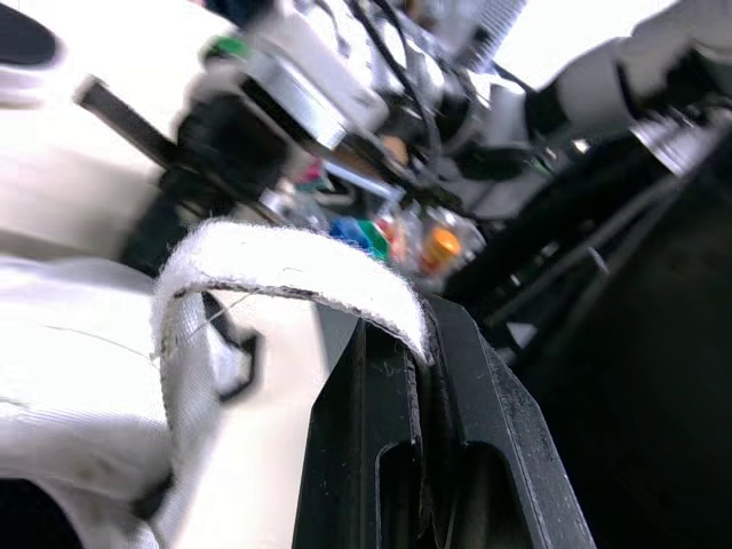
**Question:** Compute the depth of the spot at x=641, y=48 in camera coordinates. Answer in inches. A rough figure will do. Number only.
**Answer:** 11

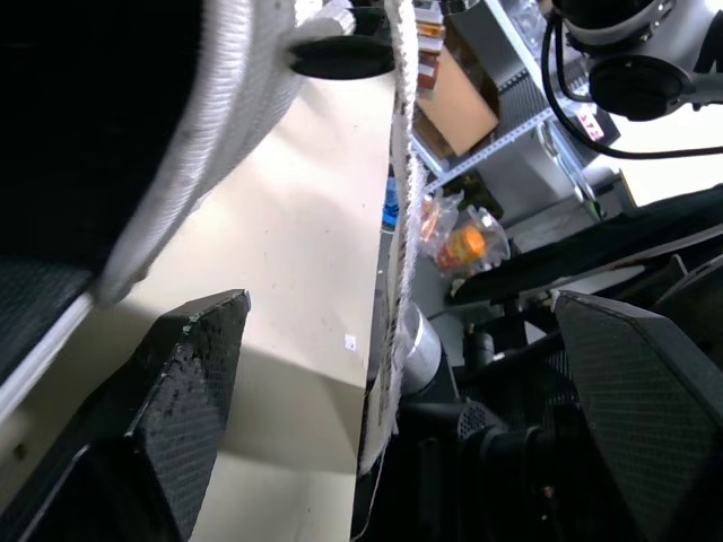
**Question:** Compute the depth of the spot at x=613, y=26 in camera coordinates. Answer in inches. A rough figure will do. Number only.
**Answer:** 9

